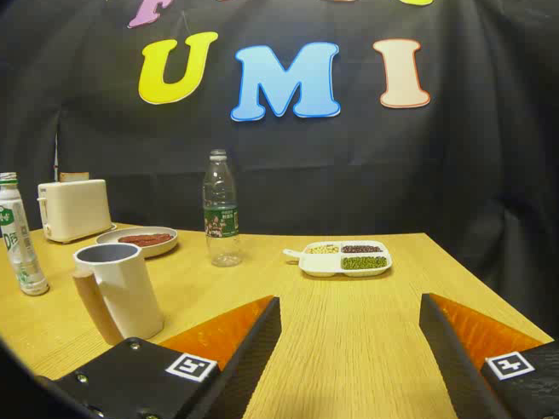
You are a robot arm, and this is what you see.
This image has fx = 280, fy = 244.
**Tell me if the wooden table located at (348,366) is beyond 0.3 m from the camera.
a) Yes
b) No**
b

